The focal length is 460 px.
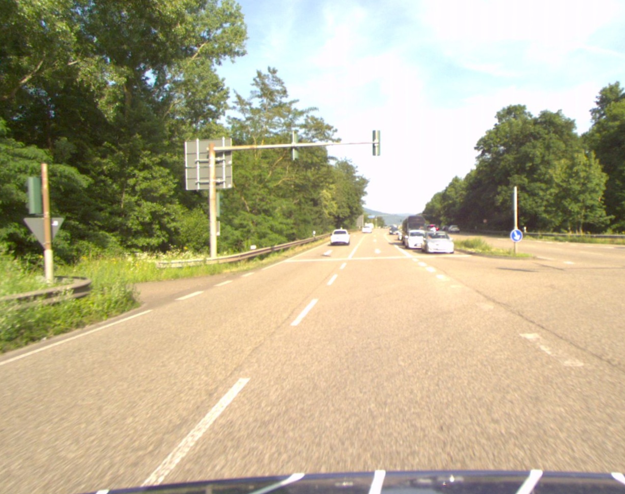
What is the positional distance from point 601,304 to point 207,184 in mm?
17675

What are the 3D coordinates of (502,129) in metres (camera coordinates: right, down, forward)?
(29.02, -17.74, 66.01)

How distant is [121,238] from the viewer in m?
37.4

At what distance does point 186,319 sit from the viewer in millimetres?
10208

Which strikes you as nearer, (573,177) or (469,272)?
(469,272)

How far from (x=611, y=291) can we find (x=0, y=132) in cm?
2789

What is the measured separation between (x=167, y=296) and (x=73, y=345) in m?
6.03

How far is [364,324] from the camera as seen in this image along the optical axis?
855cm

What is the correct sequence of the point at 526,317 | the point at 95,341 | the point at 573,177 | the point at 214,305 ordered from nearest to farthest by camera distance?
the point at 526,317, the point at 95,341, the point at 214,305, the point at 573,177

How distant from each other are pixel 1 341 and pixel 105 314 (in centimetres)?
276

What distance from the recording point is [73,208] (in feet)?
114

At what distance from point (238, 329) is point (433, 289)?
19.1ft

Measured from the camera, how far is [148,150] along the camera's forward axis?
121 ft

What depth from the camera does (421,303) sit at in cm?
1007

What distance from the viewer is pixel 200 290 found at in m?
15.5

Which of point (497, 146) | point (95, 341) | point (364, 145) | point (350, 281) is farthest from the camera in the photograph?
point (497, 146)

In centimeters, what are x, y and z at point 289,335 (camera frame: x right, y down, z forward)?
(-31, 147, 787)

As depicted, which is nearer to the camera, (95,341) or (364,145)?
(95,341)

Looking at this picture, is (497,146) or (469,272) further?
(497,146)

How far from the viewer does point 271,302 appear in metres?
11.9

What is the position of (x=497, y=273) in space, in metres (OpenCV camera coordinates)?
(6.38, 0.91, 14.99)

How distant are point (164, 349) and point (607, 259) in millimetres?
18424

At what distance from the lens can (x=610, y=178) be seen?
55.3 m
